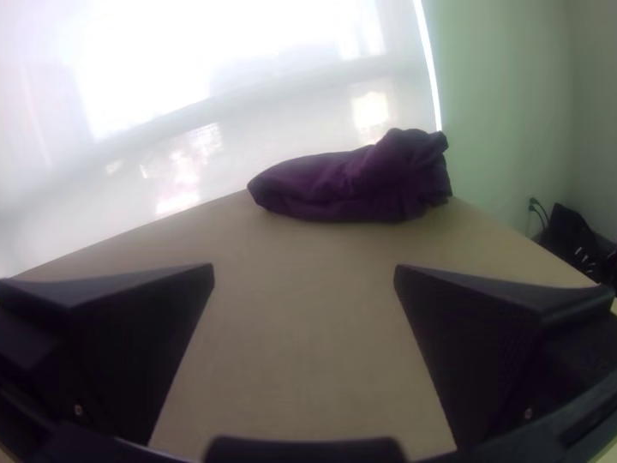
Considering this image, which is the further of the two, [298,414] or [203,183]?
[203,183]

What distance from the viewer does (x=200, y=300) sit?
0.10 m

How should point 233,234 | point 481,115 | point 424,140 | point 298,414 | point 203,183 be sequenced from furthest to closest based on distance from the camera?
point 481,115
point 203,183
point 233,234
point 424,140
point 298,414

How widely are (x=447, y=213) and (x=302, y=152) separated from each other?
0.42 m

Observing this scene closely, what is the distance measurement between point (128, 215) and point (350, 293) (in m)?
0.60

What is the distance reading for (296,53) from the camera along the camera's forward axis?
0.56 meters

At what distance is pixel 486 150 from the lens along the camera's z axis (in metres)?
0.82

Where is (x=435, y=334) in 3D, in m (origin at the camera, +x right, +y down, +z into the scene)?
(0.038, 0.032, 0.080)

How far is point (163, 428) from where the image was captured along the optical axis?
16.9 cm

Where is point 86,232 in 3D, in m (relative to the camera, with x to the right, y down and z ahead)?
(-0.569, 0.022, 0.603)

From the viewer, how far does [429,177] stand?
30.1cm

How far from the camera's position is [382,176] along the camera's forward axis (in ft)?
1.02

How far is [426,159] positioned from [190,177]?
0.52 metres

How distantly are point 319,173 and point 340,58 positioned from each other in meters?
0.37

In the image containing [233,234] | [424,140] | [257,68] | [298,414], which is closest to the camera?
[298,414]

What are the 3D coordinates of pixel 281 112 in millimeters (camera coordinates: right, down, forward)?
(-61, -264, 619)

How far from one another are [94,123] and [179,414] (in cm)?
63.1

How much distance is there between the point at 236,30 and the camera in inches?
20.02

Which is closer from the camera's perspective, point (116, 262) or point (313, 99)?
point (116, 262)

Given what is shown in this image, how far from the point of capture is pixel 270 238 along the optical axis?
1.242 feet

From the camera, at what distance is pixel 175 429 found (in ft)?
0.55

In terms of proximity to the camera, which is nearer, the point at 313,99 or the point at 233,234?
the point at 233,234

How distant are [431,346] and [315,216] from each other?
0.30 m
